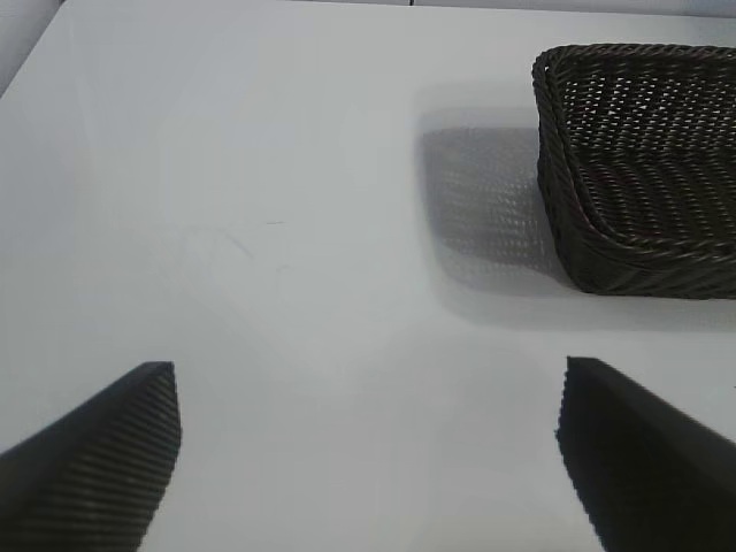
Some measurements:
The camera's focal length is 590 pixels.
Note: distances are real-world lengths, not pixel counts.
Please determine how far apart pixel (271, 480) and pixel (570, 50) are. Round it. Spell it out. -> thirty-four centimetres
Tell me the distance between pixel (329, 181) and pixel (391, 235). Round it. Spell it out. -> seven centimetres
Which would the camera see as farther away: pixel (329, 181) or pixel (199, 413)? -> pixel (329, 181)
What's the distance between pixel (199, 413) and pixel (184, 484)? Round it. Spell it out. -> four centimetres
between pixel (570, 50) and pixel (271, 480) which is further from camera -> pixel (570, 50)
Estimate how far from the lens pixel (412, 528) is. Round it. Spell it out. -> twenty-eight centimetres
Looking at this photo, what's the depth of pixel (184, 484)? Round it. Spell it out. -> twenty-nine centimetres
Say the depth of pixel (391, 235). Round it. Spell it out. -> forty centimetres
